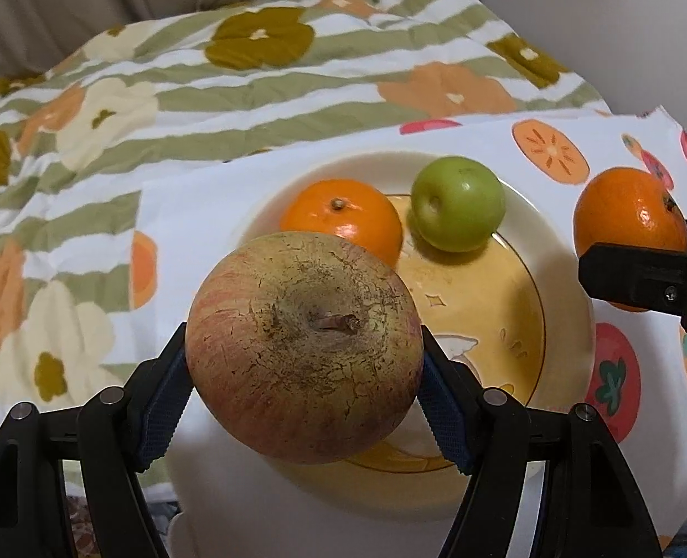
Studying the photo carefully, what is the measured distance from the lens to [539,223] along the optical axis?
0.180 m

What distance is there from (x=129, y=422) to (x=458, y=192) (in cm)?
16.4

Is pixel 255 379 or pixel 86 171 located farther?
pixel 86 171

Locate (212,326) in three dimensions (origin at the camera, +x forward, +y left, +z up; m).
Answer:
(0.076, 0.030, -0.012)

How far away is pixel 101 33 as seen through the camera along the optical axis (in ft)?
2.136

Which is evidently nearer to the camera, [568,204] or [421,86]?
[568,204]

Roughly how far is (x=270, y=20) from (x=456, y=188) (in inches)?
29.84

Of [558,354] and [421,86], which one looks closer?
[558,354]

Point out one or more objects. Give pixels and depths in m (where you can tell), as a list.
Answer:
- green apple (459, 203): 0.161 m
- cream plate (567, 288): 0.165 m
- held large orange (630, 228)
- russet red-green apple (304, 344): 0.075 m

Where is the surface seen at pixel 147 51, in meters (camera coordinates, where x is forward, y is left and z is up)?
(0.664, 0.528, 0.618)

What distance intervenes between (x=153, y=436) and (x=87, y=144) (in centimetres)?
68.5

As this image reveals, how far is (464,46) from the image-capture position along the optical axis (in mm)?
614

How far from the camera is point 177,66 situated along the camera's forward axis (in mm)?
584

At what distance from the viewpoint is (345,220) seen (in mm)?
147

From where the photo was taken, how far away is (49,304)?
360 mm

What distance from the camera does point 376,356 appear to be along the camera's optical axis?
0.259 ft

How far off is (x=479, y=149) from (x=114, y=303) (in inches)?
18.15

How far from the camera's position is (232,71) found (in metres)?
0.597
